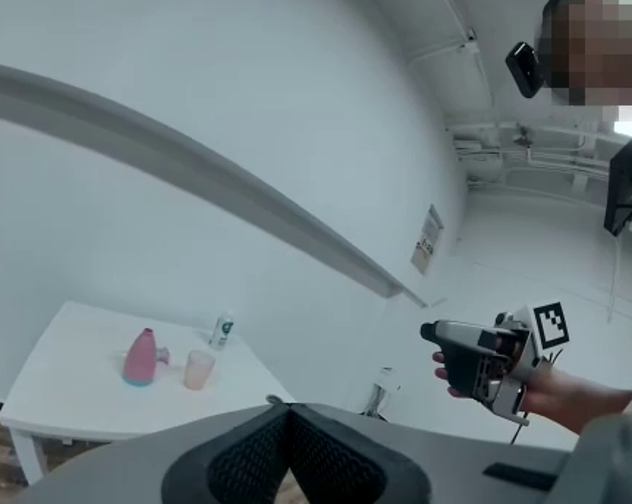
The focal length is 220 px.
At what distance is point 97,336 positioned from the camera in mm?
469

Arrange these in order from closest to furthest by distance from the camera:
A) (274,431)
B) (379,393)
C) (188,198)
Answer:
1. (274,431)
2. (188,198)
3. (379,393)

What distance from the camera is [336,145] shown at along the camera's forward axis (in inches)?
44.94

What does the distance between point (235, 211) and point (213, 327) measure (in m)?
0.589

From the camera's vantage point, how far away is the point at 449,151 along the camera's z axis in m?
2.051

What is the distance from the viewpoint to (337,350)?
5.525 ft

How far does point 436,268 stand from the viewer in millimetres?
2286

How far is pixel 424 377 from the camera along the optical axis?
2.040 metres

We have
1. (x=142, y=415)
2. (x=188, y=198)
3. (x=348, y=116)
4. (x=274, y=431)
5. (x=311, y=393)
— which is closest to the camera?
(x=274, y=431)

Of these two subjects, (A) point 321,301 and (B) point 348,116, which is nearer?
(B) point 348,116

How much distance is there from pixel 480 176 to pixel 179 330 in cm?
321.3

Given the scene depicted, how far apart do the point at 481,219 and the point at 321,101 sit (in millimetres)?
2360

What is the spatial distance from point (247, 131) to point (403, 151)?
1.151 m

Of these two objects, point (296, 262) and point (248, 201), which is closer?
point (248, 201)

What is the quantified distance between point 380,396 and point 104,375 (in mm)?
2533

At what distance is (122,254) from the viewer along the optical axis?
70.8 cm

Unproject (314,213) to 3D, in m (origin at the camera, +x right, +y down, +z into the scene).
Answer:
(-0.006, -0.193, 1.113)

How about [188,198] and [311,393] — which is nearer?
[188,198]

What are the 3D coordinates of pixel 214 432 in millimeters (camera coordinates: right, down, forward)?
(-39, 70, 63)

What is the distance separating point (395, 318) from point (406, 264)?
0.573 metres

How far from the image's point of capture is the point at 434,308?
233.1 centimetres

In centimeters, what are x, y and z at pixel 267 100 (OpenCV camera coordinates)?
(-18.7, -65.3, 87.1)

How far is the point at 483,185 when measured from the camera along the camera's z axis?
2.380 meters
